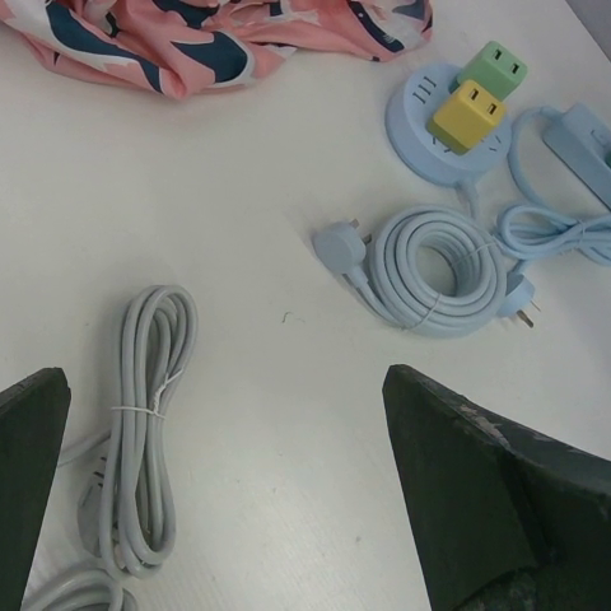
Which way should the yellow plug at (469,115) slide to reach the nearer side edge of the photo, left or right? Right.
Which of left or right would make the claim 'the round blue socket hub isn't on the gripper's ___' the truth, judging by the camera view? Left.
